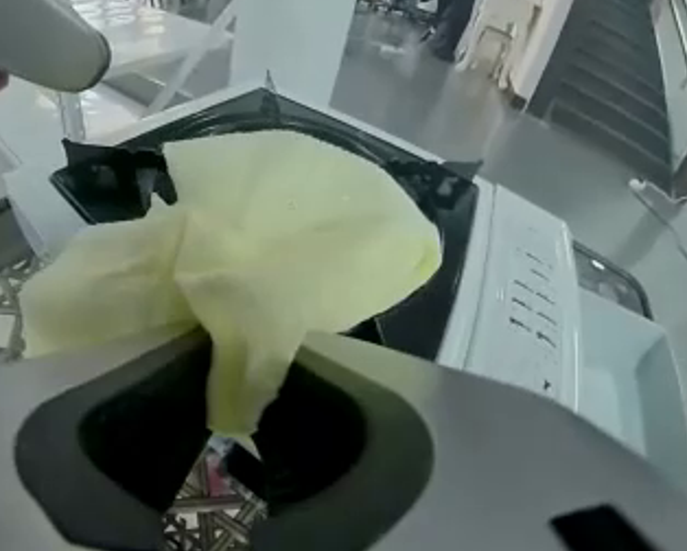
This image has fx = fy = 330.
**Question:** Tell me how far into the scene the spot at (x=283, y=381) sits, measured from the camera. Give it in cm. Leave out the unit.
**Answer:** 8.9

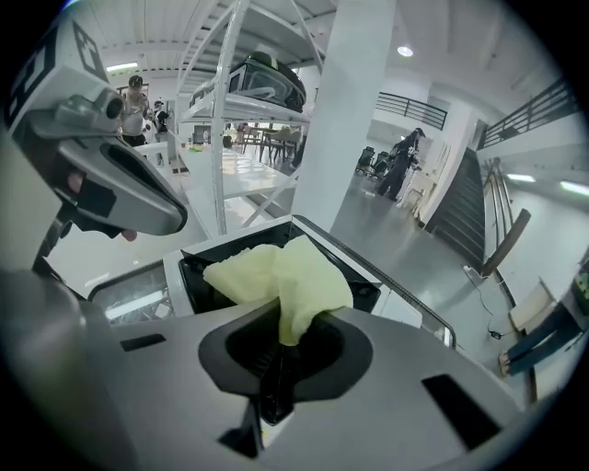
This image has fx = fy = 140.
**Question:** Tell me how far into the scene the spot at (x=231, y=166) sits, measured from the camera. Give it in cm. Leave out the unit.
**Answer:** 95.7

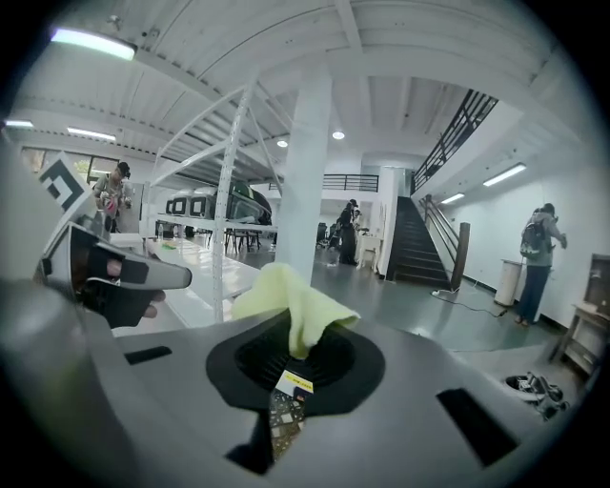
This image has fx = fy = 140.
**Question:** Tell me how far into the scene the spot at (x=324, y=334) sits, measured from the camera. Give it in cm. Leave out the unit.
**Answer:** 7.7

